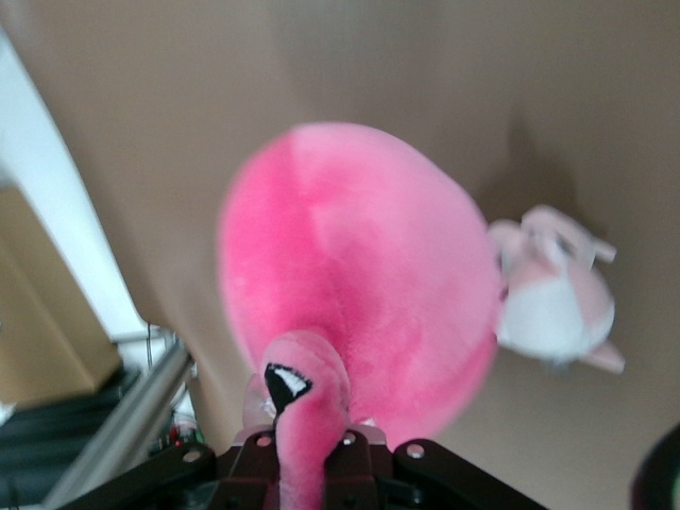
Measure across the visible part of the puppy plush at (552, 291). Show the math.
True size ~ 9.2 cm
Opposite edges: (505, 295), (608, 287)
Apparent size = sqrt((608 - 505)**2 + (295 - 287)**2) = 103 px
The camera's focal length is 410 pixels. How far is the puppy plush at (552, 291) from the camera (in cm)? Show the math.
Distance = focal length * true size / apparent size = 410 * 9.2 / 103 = 36.6 cm
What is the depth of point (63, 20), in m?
0.43
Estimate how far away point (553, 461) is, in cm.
64.1
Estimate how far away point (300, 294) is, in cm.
16.4
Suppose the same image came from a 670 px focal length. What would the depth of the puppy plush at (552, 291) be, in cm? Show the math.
Distance = focal length * true size / apparent size = 670 * 9.2 / 103 = 59.8 cm
